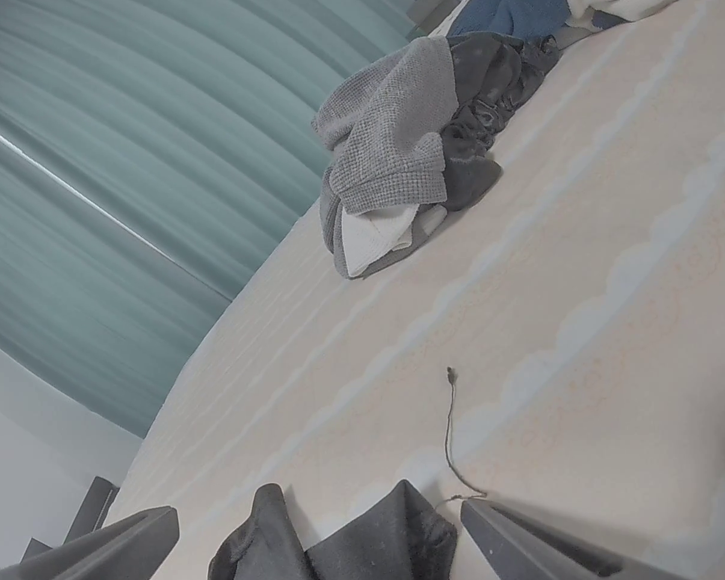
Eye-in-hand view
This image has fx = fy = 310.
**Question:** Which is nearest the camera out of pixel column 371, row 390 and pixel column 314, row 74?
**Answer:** pixel column 371, row 390

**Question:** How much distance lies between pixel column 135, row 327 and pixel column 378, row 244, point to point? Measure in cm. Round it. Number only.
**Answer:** 190

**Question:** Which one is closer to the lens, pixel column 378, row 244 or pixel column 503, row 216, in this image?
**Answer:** pixel column 503, row 216

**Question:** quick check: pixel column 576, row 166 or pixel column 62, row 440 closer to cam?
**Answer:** pixel column 576, row 166

